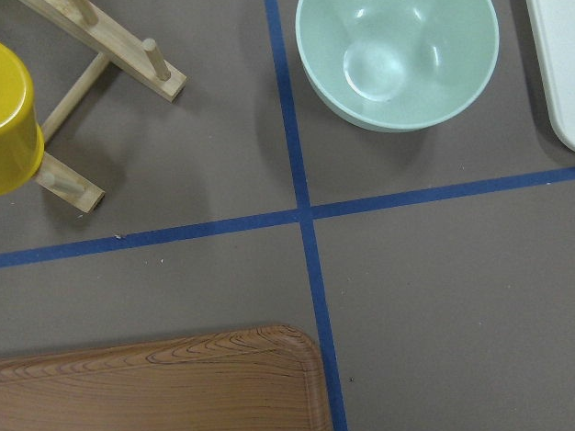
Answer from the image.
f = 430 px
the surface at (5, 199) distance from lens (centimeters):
30.6
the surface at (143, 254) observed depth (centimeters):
30.7
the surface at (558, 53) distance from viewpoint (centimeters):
33.4
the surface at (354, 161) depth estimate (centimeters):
32.2
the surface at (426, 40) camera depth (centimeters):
31.0
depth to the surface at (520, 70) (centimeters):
33.4
